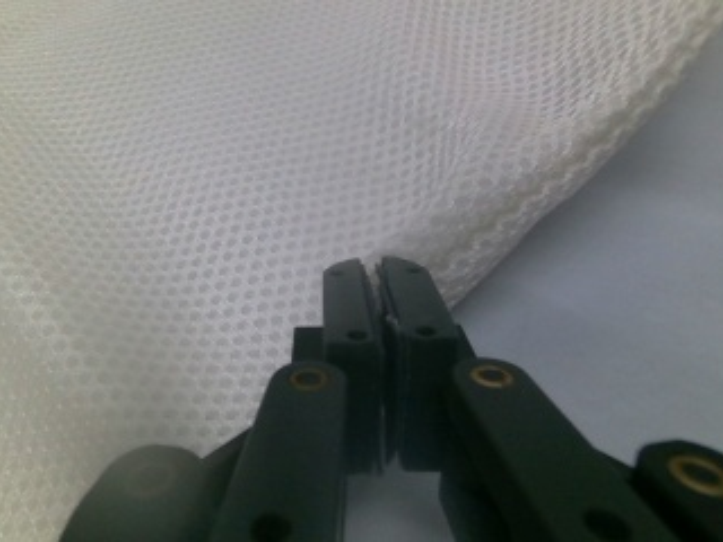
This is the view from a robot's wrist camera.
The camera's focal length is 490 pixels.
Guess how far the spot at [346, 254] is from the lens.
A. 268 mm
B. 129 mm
B
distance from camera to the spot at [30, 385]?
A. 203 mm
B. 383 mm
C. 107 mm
C
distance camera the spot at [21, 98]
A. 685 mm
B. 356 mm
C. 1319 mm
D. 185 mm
D
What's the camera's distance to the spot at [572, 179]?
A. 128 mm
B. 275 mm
A
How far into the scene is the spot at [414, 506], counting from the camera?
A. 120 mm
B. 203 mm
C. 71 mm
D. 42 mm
A
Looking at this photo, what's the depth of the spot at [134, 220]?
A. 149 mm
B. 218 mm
A
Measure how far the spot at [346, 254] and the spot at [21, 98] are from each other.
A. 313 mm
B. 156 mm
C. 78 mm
B
